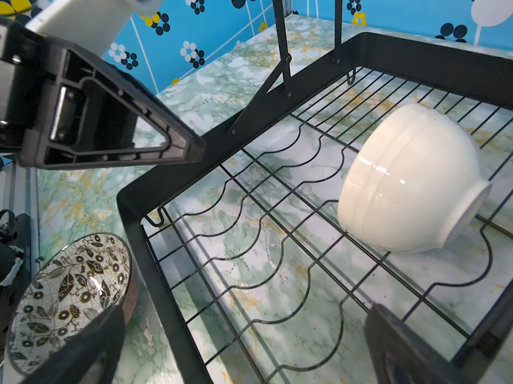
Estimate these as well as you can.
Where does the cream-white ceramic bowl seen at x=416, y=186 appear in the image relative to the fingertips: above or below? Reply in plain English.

In the image, the cream-white ceramic bowl seen at x=416, y=186 is above the fingertips.

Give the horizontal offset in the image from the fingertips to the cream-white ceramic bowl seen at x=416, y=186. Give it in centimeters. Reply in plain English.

The sideways correction needed to align the end effector with the cream-white ceramic bowl seen at x=416, y=186 is 11.4 cm to the right.

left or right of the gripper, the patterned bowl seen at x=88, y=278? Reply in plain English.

Relative to my fingers, the patterned bowl seen at x=88, y=278 is on my left.

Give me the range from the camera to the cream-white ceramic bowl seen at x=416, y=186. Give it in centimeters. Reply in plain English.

As far as I can tell, the cream-white ceramic bowl seen at x=416, y=186 is 16.3 cm from the camera.

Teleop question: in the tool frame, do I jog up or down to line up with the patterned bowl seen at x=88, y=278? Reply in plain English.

To aim directly at the patterned bowl seen at x=88, y=278, the end effector must shift, in its own frame, down.

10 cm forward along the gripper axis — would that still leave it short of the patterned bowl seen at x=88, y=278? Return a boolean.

true

